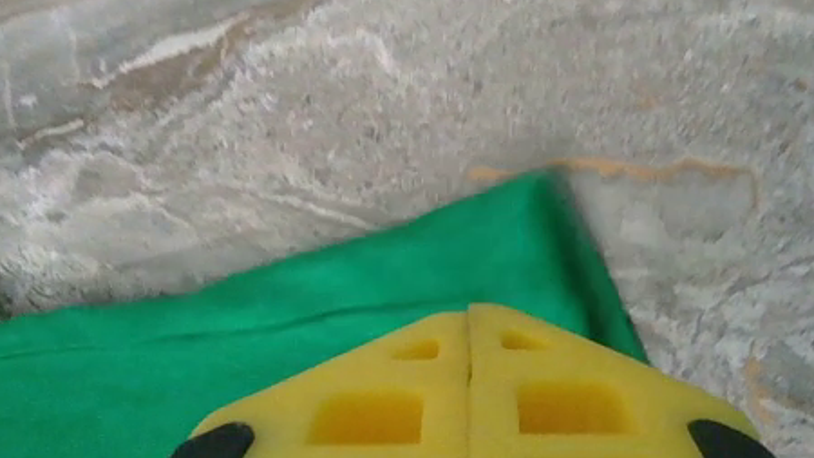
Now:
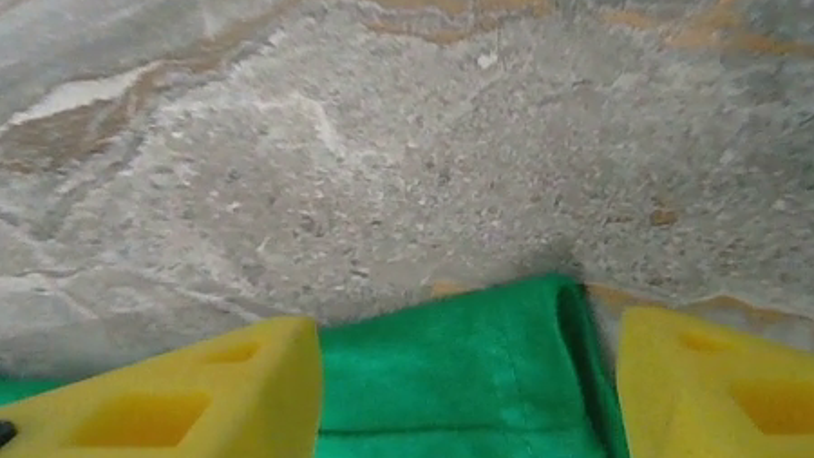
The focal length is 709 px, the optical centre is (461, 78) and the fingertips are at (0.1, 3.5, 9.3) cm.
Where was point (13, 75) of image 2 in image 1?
[121, 32]
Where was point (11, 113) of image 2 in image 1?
[119, 63]
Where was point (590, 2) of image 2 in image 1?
out of view
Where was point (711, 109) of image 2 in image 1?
[676, 21]
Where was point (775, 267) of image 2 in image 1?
[723, 134]
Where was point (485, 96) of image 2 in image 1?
[509, 23]
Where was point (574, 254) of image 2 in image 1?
[577, 137]
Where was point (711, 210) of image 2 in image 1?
[677, 96]
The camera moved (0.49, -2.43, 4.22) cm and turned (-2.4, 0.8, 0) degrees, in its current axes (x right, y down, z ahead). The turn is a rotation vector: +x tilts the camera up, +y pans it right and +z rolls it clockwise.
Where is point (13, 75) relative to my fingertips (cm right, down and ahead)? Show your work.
Match in image 1: (121, 32)
Lens distortion: small
Without the rotation = (121, 32) rotated by (2.4, -0.8, 0) degrees = (107, 2)
Shift in x = 107 − 13 = 94 px
Pixels from centre = 107 − 461 = -354 px
Depth = (focal length × move right − pixels from centre × move ahead) / shift = (709 × 0.49 − (-354) × 4.22) / 94 = (347.41 − (-1493.88)) / 94 = 1841.29 / 94 = 19.6 cm
Right of the camera = (x − centre x) × depth / focal length = (13 − 461) × 19.6 / 709 = -12.4 cm
Down from the camera = (y − centre y) × depth / focal length = (75 − 78) × 19.6 / 709 = -0.1 cm
Offset = (right, down, depth) − fingertips = (-12.4, -0.1, 19.6) − (0.1, 3.5, 9.3) = (-12.5, -3.6, 10.3) cm
If I closed now, would that point be between the fingertips? no
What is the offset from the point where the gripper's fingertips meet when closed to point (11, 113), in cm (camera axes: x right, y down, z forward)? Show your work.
Match in image 1: (119, 63)
Lens distortion: small
Without the rotation = (119, 63) rotated by (2.4, -0.8, 0) degrees = (106, 33)
Shift in x = 106 − 11 = 95 px
Pixels from centre = 106 − 461 = -355 px
Depth = (focal length × move right − pixels from centre × move ahead) / shift = (709 × 0.49 − (-355) × 4.22) / 95 = (347.41 − (-1498.1)) / 95 = 1845.51 / 95 = 19.4 cm
Right of the camera = (x − centre x) × depth / focal length = (11 − 461) × 19.4 / 709 = -12.3 cm
Down from the camera = (y − centre y) × depth / focal length = (113 − 78) × 19.4 / 709 = 1.0 cm
Offset = (right, down, depth) − fingertips = (-12.3, 1.0, 19.4) − (0.1, 3.5, 9.3) = (-12.4, -2.5, 10.1) cm
If I closed now, would that point be between the fingertips? no
